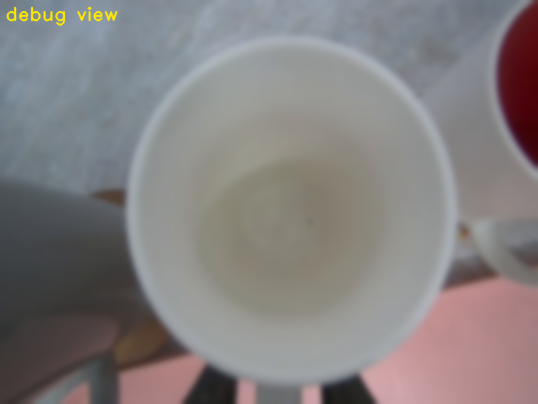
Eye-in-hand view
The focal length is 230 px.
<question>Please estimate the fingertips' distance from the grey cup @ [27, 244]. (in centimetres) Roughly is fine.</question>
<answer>Approximately 8 cm</answer>
